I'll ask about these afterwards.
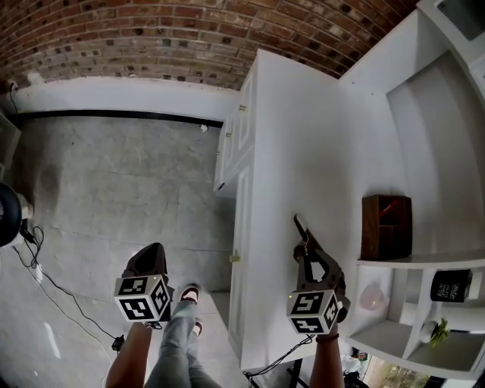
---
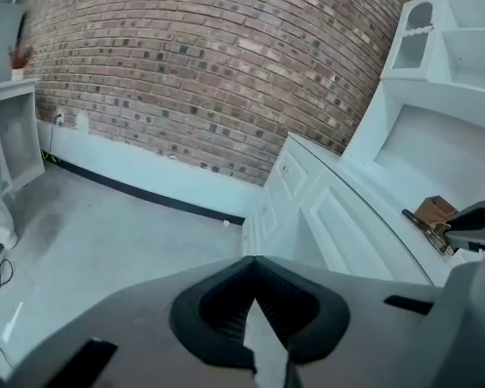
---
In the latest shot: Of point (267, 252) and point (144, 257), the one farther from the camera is point (144, 257).
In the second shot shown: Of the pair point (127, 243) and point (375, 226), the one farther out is point (127, 243).
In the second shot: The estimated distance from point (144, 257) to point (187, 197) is 46 cm.
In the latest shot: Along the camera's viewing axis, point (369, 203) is 21 cm out.
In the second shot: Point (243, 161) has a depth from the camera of 87 cm.
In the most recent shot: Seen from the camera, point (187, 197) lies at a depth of 97 cm.
